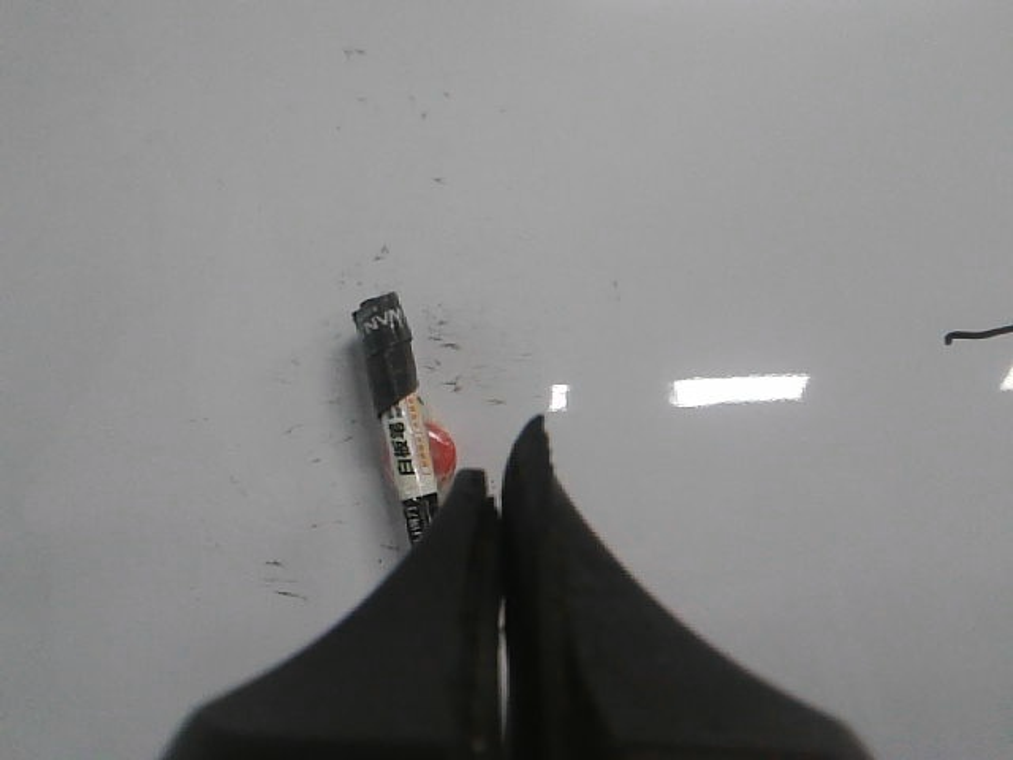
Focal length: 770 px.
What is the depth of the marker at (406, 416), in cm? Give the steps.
True size ≈ 1.7 cm
Opposite edges: (381, 422), (424, 412)
Size in pixels = √((424 − 381)² + (422 − 412)²) = 44 px
Depth = focal length × true size / size in pixels = 770 × 1.7 / 44 = 29.8 cm
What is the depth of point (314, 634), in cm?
32.1
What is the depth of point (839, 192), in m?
0.35
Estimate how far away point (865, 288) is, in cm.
34.0
